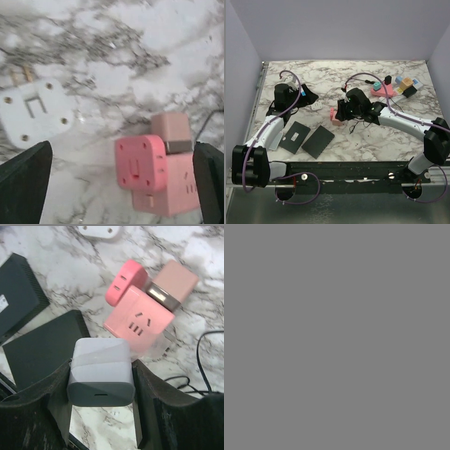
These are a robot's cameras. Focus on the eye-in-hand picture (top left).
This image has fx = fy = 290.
How far is the white adapter at [35, 109] from me, looking through this camera? Tell me briefly.
Answer:
273 millimeters from the camera.
What distance separates the pink socket at [157, 172] from the camera? Tell me briefly.
Answer:
About 273 millimeters.
Say the depth of point [214, 33]. Tell me briefly.
Answer:
Approximately 451 millimeters.
Could you estimate how far point [145, 184] is from the camera? Answer in a sentence.
Answer:
The camera is 282 millimeters from point [145, 184].
How much farther than point [40, 116] is point [144, 89] from the camera? Tell me briefly.
Answer:
Just about 88 millimeters.
Need depth of point [150, 204] from the camera. Tell me briefly.
Answer:
Around 298 millimeters.
Give the depth of point [97, 191] relative to the camera. Tell me briefly.
Answer:
309 millimeters.
Checking: how far is the pink socket at [157, 172] from the white adapter at [35, 109]? Tell me briefly.
Answer:
Looks like 128 millimeters.
